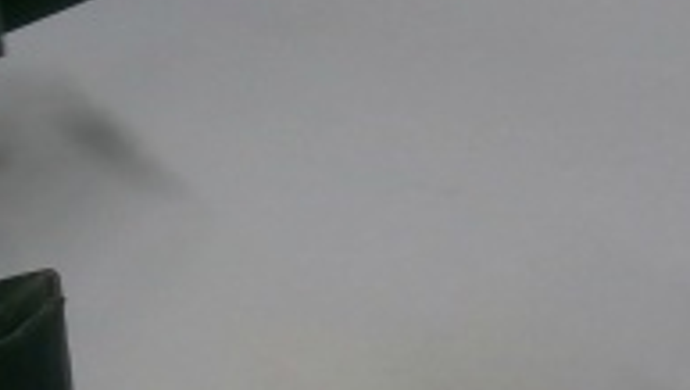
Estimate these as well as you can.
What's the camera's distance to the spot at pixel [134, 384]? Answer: 24.2cm.
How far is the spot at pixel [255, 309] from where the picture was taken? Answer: 25.8cm.
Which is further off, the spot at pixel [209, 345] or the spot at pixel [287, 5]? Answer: The spot at pixel [287, 5].
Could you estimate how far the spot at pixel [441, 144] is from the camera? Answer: 31.2cm.
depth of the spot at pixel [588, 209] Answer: 26.6cm.
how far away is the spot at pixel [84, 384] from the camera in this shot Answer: 24.6cm.
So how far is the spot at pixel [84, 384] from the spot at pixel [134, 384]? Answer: 1.8cm.
